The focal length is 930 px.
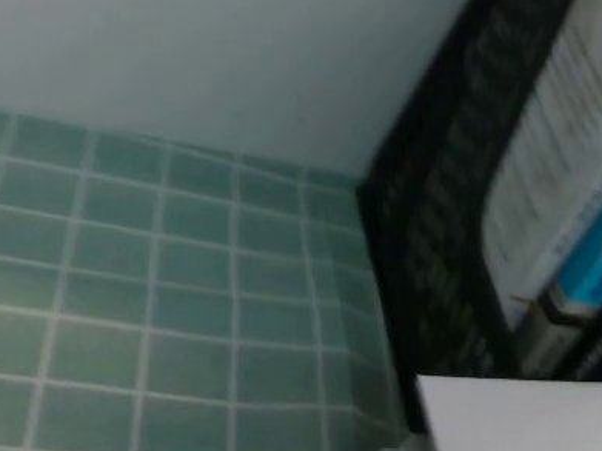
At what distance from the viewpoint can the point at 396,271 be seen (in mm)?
582

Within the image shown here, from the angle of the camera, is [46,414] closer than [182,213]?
Yes

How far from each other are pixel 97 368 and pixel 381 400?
0.497 feet

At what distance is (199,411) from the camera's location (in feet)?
1.538

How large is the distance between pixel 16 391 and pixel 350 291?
0.209 meters

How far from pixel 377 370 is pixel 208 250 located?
0.123 metres

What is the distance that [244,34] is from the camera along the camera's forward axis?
0.591 meters

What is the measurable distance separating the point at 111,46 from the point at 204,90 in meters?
0.065

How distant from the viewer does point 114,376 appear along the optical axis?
1.542 feet

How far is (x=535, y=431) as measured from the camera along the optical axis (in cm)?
39.5

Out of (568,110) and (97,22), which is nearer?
(568,110)

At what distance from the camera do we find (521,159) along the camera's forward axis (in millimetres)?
466

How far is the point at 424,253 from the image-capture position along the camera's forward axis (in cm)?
55.2

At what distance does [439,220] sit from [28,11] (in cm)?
27.1

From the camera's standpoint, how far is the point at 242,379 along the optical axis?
492 mm

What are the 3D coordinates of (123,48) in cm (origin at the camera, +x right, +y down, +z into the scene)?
(-10.9, -11.0, 58.6)

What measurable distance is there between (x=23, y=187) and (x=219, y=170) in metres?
0.128

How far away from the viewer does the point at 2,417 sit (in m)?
0.435

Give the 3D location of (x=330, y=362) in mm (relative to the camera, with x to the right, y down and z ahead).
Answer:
(16, 76, 519)

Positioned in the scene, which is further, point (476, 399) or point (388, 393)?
point (388, 393)

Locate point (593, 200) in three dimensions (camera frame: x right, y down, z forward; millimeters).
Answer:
(129, -11, 409)
